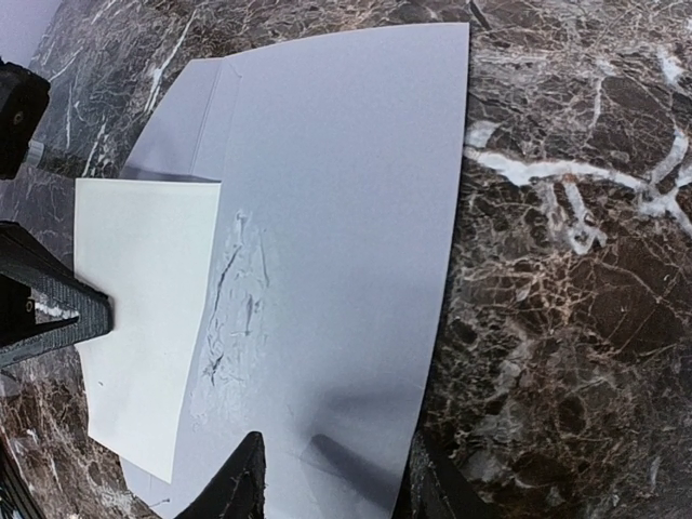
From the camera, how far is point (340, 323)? about 109 millimetres
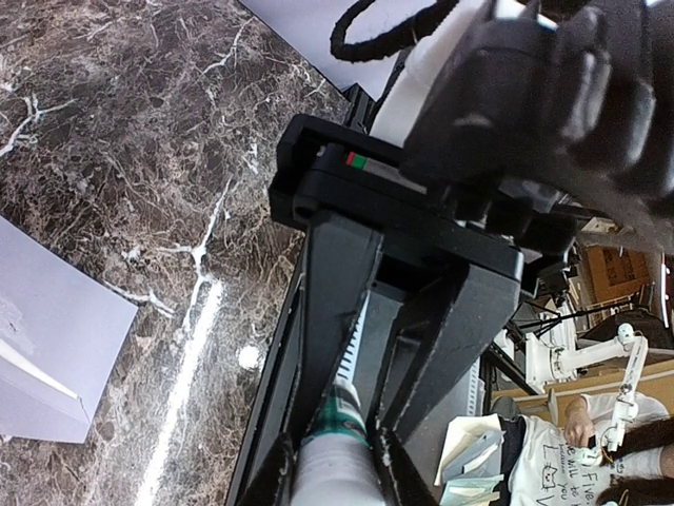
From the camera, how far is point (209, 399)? about 305 millimetres
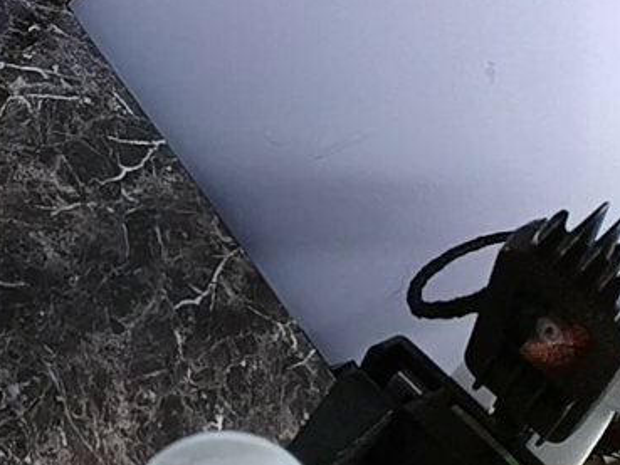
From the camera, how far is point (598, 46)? about 645 millimetres
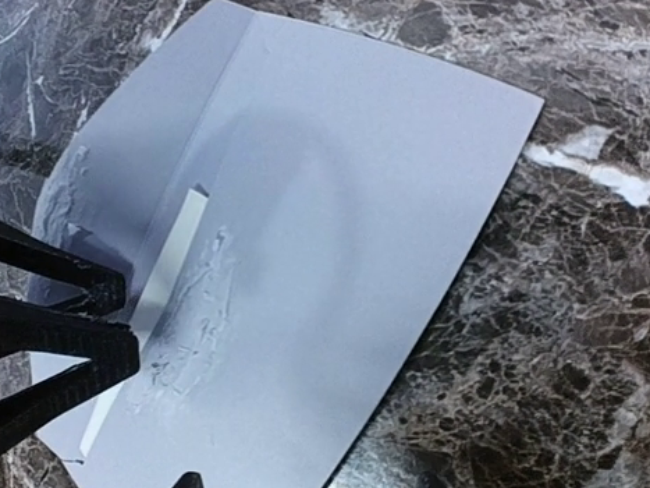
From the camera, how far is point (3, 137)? about 272 millimetres
